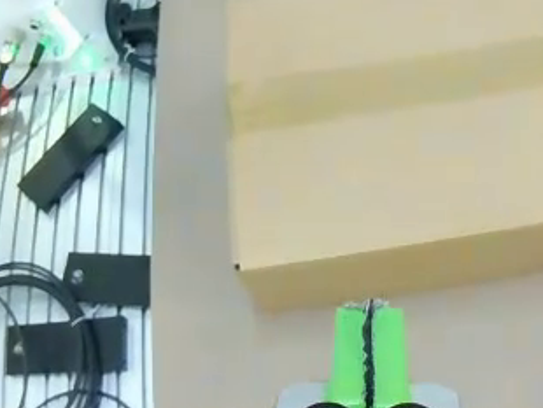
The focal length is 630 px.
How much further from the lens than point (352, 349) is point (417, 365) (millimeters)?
The gap is 332 mm.
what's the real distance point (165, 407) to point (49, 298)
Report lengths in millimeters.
About 283 mm, straight-line.
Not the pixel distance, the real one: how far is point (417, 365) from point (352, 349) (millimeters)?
About 357 mm, straight-line.
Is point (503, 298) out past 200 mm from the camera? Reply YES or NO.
YES
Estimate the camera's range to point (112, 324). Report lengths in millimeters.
Around 673 mm.
